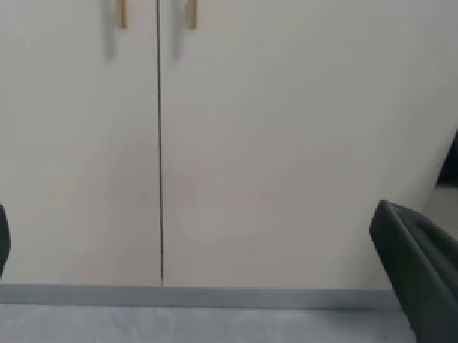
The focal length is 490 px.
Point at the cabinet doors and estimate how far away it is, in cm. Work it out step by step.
Position in the image: (279, 116)
Edge pixels: (161, 127), (457, 127)
Apparent size = 457 − 161 = 296 px
Real size ≈ 40.7 cm
Distance = focal length × real size ÷ apparent size = 490 × 40.7 ÷ 296 = 67.4 cm
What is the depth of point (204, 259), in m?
0.86
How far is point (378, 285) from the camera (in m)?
0.88
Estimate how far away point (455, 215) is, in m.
0.71
